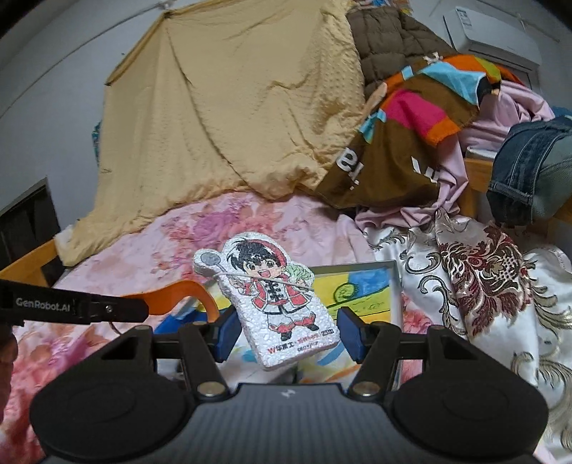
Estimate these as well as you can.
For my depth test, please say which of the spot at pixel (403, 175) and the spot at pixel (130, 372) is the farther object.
the spot at pixel (403, 175)
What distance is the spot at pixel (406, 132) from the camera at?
444 mm
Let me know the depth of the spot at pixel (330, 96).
661 mm
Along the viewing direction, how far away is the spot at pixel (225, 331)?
106 mm
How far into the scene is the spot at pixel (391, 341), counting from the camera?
81 mm
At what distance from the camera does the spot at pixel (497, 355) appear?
173 mm
